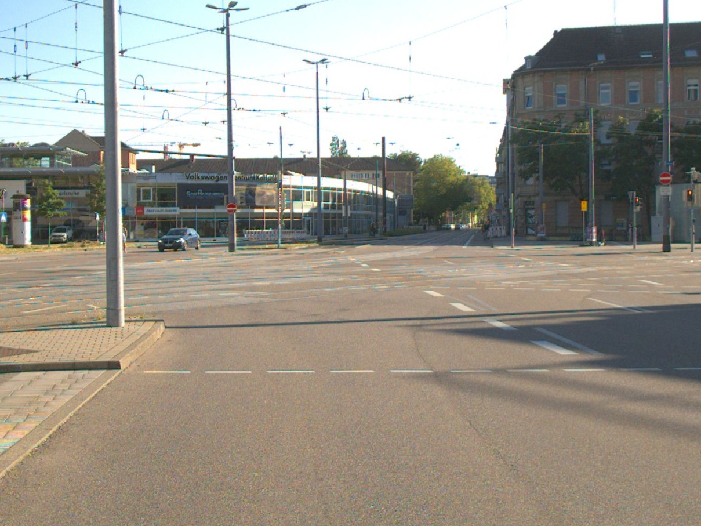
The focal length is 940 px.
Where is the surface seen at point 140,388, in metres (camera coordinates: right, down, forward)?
(-2.06, 1.18, 9.10)

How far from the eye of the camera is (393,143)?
49.0 m

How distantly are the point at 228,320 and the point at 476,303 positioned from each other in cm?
612

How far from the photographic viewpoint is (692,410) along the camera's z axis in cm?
865

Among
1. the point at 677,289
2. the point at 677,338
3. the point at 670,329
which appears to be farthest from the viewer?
the point at 677,289

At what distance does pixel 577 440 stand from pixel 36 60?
18011 millimetres

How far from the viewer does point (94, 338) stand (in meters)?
11.9

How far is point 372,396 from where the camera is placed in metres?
8.99

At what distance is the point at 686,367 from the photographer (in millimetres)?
11427

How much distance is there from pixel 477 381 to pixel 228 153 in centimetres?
4571

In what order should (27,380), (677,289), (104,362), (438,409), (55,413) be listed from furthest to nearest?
(677,289), (104,362), (27,380), (438,409), (55,413)

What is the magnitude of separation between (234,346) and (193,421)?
15.9 feet

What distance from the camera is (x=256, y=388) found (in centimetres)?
922

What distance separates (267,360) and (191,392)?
2.29m

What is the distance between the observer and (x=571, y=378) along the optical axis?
409 inches

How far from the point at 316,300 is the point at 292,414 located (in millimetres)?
11646

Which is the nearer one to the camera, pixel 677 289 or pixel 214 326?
pixel 214 326

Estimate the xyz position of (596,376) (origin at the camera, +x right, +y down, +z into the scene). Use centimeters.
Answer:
(270, 119, 1060)

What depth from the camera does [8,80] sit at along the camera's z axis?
24.5m

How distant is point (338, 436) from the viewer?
7150 mm

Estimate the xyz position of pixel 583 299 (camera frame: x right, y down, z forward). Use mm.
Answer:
(5059, 749, 20919)

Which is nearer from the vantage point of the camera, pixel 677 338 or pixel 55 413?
pixel 55 413

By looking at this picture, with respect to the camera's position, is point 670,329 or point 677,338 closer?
point 677,338
